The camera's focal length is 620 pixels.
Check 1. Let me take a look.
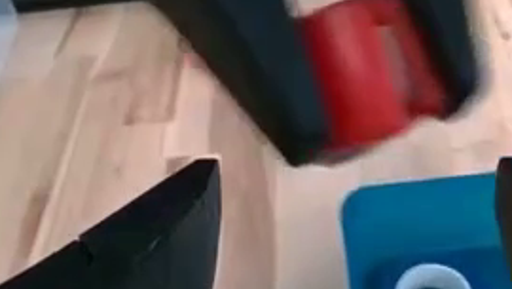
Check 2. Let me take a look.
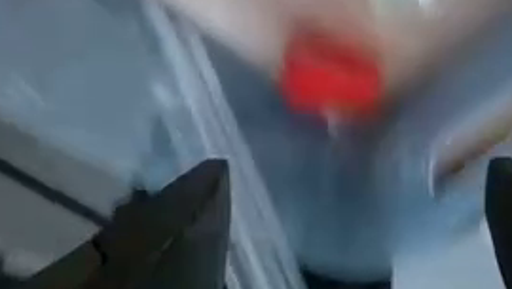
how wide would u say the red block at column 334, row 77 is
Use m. 0.042
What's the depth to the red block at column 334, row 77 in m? 0.263
